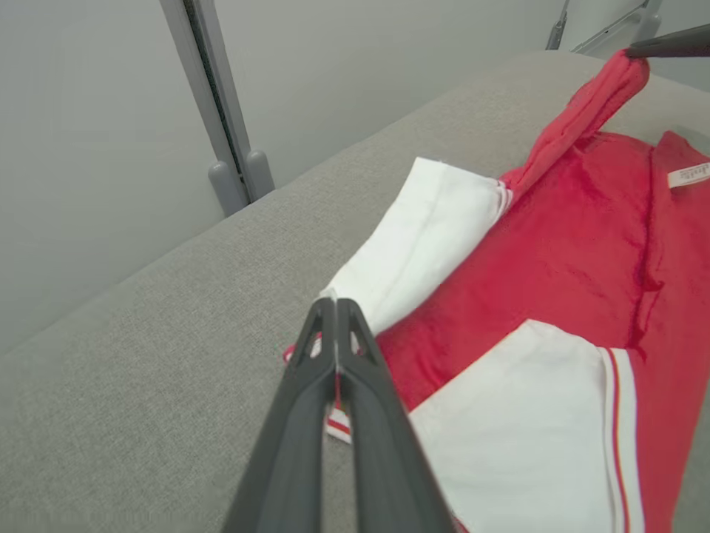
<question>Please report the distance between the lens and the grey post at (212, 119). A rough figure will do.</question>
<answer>0.56 meters.</answer>
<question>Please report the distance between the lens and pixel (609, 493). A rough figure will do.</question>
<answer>0.18 meters.</answer>
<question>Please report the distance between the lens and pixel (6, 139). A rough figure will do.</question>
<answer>0.40 meters.</answer>
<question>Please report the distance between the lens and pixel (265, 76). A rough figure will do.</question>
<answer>0.57 meters.</answer>
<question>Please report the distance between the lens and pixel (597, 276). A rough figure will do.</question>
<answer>0.27 meters.</answer>
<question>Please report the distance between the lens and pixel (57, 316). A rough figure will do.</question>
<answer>0.55 meters.</answer>
